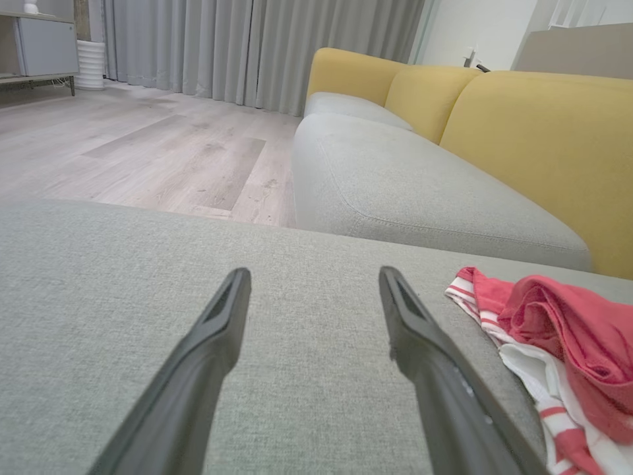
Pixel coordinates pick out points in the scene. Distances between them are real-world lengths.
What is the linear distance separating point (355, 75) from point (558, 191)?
6.917 ft

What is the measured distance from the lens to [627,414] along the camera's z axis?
15.4 cm

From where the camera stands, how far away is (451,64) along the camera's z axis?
2268 millimetres

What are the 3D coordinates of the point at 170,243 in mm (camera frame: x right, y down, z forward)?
(-131, 5, 285)

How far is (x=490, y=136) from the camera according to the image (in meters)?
1.162

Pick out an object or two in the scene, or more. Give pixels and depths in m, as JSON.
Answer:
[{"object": "garment", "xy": [603, 357], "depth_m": 0.173}]

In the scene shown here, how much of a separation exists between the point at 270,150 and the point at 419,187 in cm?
154.6

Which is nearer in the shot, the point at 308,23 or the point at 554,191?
the point at 554,191

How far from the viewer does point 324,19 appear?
308.6 cm

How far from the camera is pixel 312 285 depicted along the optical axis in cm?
26.2

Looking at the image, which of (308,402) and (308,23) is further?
(308,23)

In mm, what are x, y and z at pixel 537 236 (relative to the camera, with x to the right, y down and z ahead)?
(422, -2, 612)

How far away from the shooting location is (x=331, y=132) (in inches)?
40.93

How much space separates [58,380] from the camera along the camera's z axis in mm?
151

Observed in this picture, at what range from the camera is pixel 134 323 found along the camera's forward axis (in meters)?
0.192

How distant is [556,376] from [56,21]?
9.604 ft

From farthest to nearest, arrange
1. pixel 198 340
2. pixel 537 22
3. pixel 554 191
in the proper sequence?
pixel 537 22 → pixel 554 191 → pixel 198 340

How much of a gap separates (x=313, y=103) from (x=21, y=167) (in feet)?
5.075
